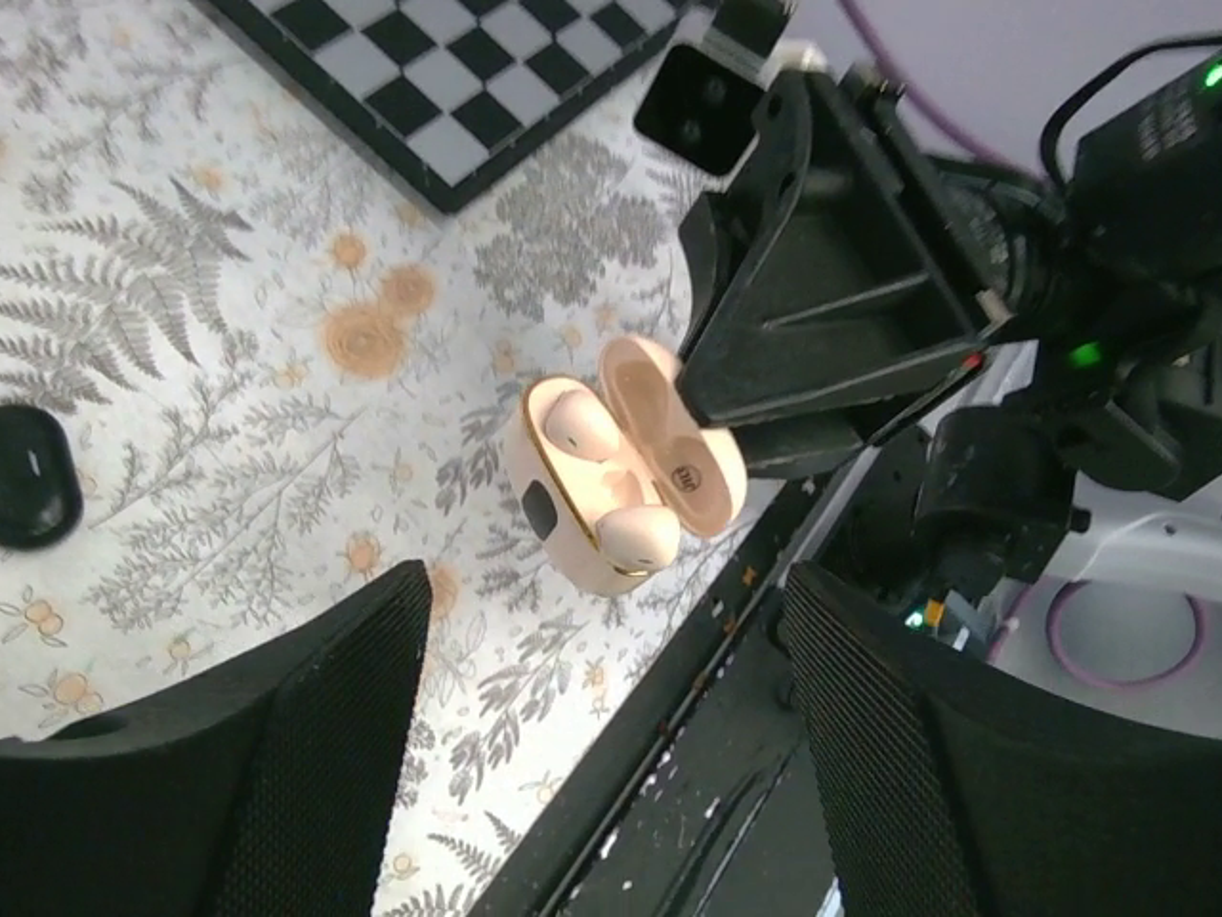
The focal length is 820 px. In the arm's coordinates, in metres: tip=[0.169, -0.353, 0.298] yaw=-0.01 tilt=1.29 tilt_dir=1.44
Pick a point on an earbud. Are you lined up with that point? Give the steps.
Earbud: pixel (581, 428)
Spot straight below the gripper: (388, 714)
Offset right in the image ≈ 0.004 m
Offset up in the image ≈ 0.041 m
Image right, in the arm's axes = (cos(yaw), sin(yaw)) = (cos(-0.01), sin(-0.01)) = (1.000, -0.010)
Image up, in the arm's axes = (-sin(yaw), cos(yaw)) = (0.010, 1.000)
Move = offset right × image right + offset up × image up = 0.004 × (1.000, -0.010) + 0.041 × (0.010, 1.000) = (0.004, 0.041) m
Target = tip + move = (0.169, -0.353) + (0.004, 0.041) = (0.173, -0.312) m
Length of the move = √(0.004² + 0.041²) = 0.041 m
Lined up (within 0.02 m)? 0.041 ≥ 0.02, so no
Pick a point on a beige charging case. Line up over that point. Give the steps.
Beige charging case: pixel (676, 469)
Spot straight below the gripper: (388, 714)
Offset right in the image ≈ 0.028 m
Offset up in the image ≈ 0.034 m
Image right, in the arm's axes = (cos(yaw), sin(yaw)) = (cos(-0.01), sin(-0.01)) = (1.000, -0.010)
Image up, in the arm's axes = (-sin(yaw), cos(yaw)) = (0.010, 1.000)
Move = offset right × image right + offset up × image up = 0.028 × (1.000, -0.010) + 0.034 × (0.010, 1.000) = (0.028, 0.034) m
Target = tip + move = (0.169, -0.353) + (0.028, 0.034) = (0.197, -0.319) m
Length of the move = √(0.028² + 0.034²) = 0.044 m
Lined up to begin with (within 0.02 m)? 0.044 ≥ 0.02, so no
